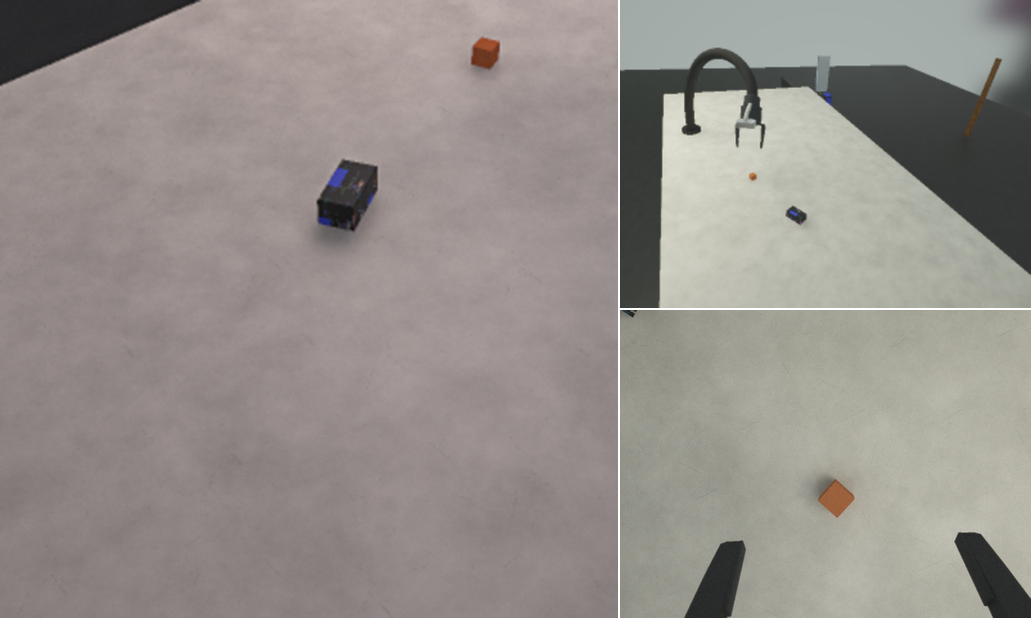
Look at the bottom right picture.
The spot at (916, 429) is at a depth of 25 cm.
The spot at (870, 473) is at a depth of 25 cm.
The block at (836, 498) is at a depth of 23 cm.
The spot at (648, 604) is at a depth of 27 cm.
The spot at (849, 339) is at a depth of 25 cm.
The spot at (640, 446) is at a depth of 26 cm.
